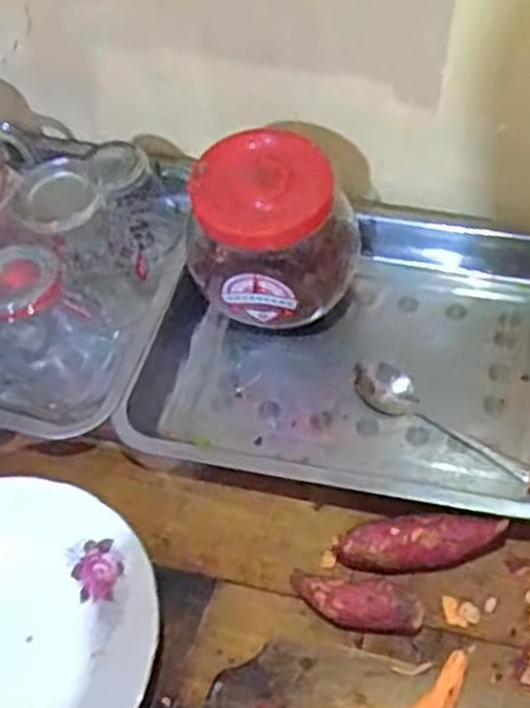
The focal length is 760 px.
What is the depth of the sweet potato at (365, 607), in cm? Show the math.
Edge pixels: (300, 598), (422, 606)
Real size ≈ 8.2 cm
Size in pixels = √((422 - 300)² + (606 - 598)²) = 122 px
Distance = focal length · real size / size in pixels = 760 · 8.2 / 122 = 51.1 cm
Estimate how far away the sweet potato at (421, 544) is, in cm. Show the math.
Edge pixels: (333, 548), (501, 537)
Real size ≈ 11.5 cm
Size in pixels = √((501 - 333)² + (548 - 537)²) = 168 px
Distance = focal length · real size / size in pixels = 760 · 11.5 / 168 = 52.0 cm
